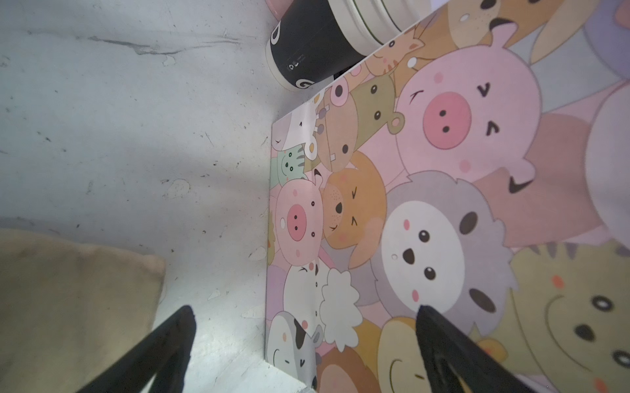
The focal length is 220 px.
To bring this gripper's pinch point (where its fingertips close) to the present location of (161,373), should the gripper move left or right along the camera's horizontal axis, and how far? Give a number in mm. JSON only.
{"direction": "left", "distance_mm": 53}

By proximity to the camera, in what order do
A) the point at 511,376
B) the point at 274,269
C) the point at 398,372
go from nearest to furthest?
the point at 511,376
the point at 398,372
the point at 274,269

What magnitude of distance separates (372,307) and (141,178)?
166mm

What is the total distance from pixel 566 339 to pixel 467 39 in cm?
11.7

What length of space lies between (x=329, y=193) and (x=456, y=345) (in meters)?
0.103

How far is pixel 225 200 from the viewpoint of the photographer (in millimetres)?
187

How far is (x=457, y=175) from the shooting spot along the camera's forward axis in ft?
0.330

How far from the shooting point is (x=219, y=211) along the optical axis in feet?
0.597

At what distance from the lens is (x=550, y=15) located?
83 mm

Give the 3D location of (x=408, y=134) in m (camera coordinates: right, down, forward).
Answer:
(0.053, -0.030, 0.119)

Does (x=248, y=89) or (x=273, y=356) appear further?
(x=248, y=89)

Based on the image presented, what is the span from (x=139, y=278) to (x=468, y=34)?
213 millimetres

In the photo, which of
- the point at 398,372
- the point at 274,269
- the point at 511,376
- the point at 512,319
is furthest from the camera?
the point at 274,269

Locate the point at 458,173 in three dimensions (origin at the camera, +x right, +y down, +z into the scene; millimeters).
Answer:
(67, -9, 100)

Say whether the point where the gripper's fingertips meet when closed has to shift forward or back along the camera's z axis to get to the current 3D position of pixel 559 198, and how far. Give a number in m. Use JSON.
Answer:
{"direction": "back", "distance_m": 0.018}

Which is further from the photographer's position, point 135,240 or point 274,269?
point 274,269

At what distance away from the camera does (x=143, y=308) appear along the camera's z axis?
0.132 metres

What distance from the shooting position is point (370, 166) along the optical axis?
0.135 metres

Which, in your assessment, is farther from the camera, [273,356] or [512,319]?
[273,356]

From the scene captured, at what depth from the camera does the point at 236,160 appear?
0.651 feet

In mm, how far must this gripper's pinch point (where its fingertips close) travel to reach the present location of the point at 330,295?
56

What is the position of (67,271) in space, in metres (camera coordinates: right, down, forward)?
(-0.123, 0.037, 0.111)

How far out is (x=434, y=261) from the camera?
0.104 metres

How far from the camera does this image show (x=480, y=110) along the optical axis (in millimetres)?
96

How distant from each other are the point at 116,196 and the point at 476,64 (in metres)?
0.207

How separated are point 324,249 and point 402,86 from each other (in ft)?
0.352

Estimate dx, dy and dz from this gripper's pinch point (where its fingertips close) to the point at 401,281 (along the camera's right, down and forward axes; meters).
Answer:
(0.047, -0.008, 0.020)
